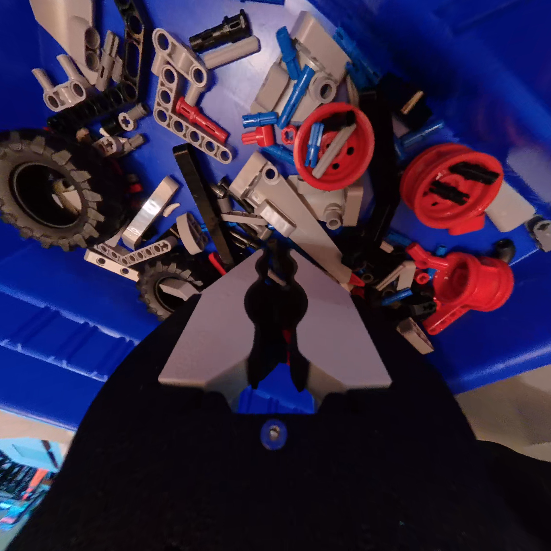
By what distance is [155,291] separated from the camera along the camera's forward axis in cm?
15.7

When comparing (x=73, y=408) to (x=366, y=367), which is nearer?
(x=366, y=367)

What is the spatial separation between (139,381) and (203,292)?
0.138 feet

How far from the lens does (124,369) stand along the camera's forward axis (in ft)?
0.220

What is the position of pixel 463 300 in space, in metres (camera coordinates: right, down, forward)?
(0.099, 0.013, 0.121)

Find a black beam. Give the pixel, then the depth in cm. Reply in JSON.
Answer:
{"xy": [205, 203], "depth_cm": 12.4}

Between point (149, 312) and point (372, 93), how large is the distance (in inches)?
6.75

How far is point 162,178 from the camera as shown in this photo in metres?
0.133

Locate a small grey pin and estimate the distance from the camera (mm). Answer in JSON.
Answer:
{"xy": [276, 277], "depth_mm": 148}

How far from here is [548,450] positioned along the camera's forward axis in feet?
0.927

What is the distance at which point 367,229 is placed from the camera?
0.126m

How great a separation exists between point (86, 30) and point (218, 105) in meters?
0.054

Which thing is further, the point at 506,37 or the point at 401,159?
the point at 401,159

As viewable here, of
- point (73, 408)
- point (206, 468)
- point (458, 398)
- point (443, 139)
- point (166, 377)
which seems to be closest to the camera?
point (206, 468)

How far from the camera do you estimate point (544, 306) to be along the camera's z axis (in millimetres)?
116

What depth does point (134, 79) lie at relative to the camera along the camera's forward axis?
0.101 meters

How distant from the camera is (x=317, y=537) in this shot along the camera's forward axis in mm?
38

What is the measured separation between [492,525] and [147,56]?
0.174 m

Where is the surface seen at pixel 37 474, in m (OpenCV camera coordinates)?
(-3.601, 3.003, 3.493)
